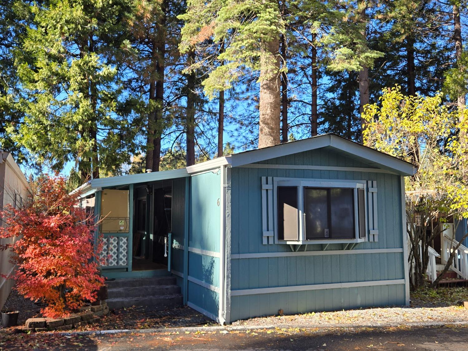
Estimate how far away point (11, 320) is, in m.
6.512
